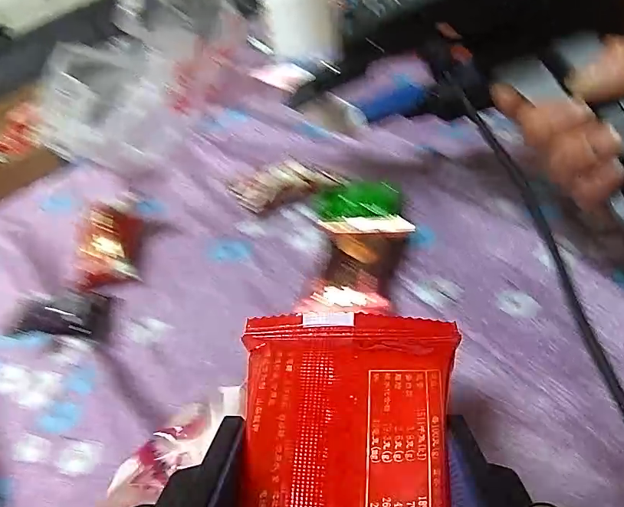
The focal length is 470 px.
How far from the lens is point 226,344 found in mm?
222

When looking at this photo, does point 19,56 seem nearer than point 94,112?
No

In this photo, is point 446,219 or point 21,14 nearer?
point 446,219

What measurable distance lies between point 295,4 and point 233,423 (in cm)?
51.4

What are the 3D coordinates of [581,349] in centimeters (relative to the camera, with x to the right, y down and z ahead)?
(12.1, 4.1, 18.5)

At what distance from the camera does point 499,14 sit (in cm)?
16.2

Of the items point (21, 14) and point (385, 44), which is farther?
point (21, 14)

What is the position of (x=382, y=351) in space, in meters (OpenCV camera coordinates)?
(0.018, 0.025, 0.119)

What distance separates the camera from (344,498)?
9.2 cm

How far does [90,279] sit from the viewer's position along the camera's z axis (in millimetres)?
268

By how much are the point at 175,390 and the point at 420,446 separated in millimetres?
139

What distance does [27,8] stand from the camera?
1.285 meters

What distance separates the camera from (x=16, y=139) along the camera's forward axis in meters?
0.494

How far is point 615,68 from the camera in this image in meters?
0.147

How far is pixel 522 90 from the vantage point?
0.588 feet

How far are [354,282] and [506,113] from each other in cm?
10.7

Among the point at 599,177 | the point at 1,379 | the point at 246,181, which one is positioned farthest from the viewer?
the point at 246,181

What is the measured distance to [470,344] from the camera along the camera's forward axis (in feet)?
0.654

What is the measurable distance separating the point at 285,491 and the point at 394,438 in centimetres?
2.8

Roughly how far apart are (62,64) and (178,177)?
0.178 meters

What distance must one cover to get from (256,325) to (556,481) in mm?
123

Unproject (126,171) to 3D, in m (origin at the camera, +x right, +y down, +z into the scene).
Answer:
(-0.150, -0.069, 0.362)

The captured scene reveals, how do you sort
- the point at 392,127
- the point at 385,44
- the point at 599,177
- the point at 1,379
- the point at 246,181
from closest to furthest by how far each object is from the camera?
the point at 599,177 < the point at 385,44 < the point at 1,379 < the point at 246,181 < the point at 392,127
